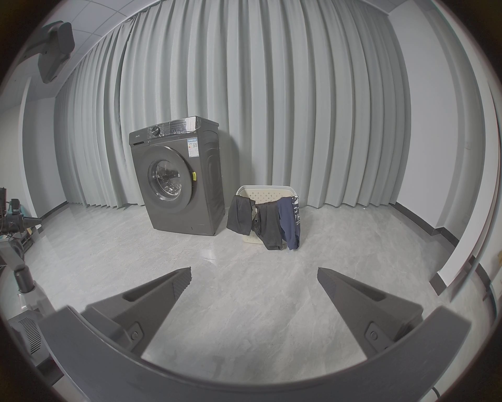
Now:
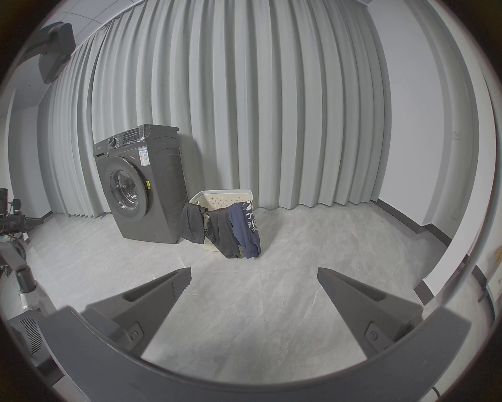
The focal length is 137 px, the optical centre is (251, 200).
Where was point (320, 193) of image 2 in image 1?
[345, 193]
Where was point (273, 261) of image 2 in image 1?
[310, 253]
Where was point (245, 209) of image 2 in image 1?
[294, 203]
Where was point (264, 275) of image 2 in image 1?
[305, 265]
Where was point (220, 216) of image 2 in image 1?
[269, 209]
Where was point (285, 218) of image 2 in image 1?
[314, 216]
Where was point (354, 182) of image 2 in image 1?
[375, 185]
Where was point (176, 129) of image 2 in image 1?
[217, 125]
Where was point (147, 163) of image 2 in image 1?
[196, 154]
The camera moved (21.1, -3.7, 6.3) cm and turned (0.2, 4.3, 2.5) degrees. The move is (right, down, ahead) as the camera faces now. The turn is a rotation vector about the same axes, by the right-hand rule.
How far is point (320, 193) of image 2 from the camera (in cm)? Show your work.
Match in image 1: (345, 193)
Lens distortion: too large to triangulate
Estimated depth: about 136.5 cm
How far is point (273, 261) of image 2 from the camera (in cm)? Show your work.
Match in image 1: (310, 253)
Lens distortion: too large to triangulate
Estimated depth: about 78.6 cm
